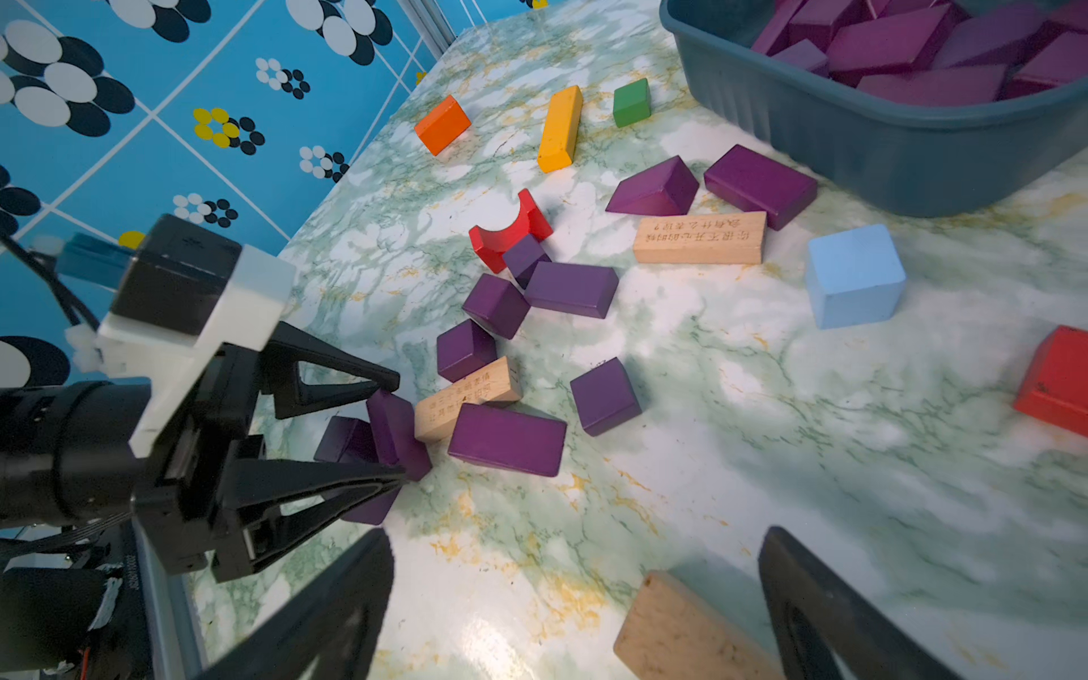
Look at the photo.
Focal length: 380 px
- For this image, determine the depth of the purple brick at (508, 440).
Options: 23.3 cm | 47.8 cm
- 23.3 cm
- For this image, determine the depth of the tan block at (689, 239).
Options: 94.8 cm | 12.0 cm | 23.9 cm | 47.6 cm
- 23.9 cm
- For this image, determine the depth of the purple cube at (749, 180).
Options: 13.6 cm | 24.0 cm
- 24.0 cm
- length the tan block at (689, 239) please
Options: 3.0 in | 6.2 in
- 3.0 in
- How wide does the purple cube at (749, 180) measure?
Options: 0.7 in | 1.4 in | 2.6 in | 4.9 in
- 1.4 in
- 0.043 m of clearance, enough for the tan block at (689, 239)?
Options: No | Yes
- Yes
